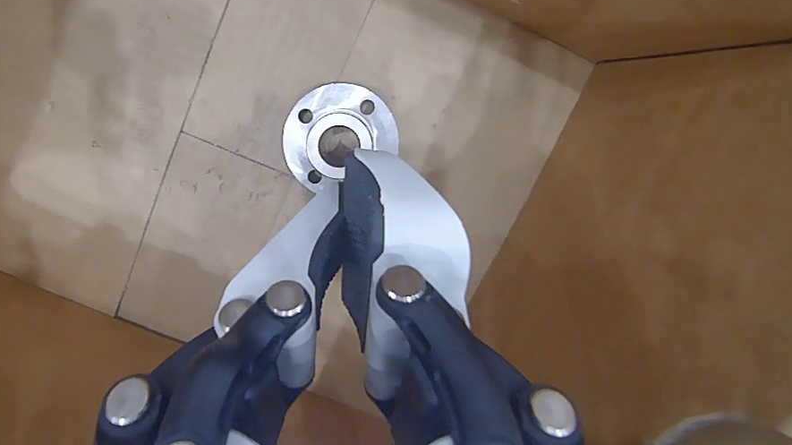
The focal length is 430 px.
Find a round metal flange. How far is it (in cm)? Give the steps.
Position in the image: (308, 132)
Edges: (284, 156), (385, 106)
Apparent span = sqrt((385 - 284)**2 + (156 - 106)**2) = 113 px
Physical span ~ 5.4 cm
Depth = focal length * physical span / apparent span = 430 * 5.4 / 113 = 20.5 cm
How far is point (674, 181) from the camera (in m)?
0.13
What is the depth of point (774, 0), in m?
0.10
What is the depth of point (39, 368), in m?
0.18
